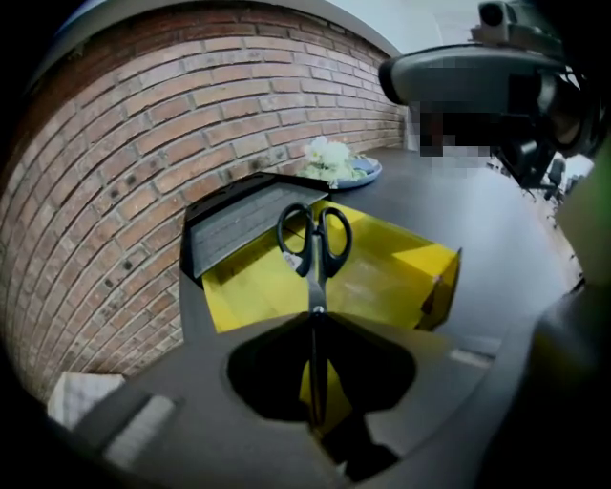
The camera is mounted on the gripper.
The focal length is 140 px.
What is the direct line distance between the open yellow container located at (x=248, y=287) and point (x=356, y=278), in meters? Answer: about 0.133 meters
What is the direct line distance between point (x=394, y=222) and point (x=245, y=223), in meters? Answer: about 0.232 meters
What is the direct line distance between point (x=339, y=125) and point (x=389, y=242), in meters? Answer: about 0.677 meters
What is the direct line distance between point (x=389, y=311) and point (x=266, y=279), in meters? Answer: about 0.144 meters
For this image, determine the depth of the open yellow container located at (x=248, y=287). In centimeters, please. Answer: about 17.2 centimeters
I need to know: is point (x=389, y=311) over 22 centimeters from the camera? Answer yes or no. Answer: no
